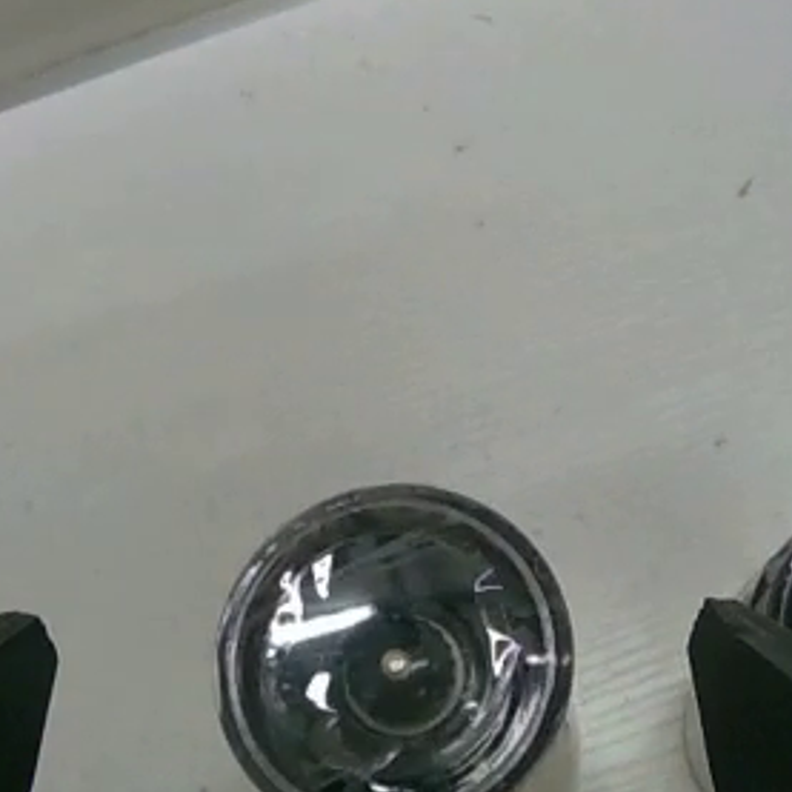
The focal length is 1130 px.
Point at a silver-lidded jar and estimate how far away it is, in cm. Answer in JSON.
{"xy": [396, 627], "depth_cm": 19.3}
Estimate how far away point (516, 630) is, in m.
0.19
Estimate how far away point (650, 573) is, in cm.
32.5
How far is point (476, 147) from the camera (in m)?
0.39
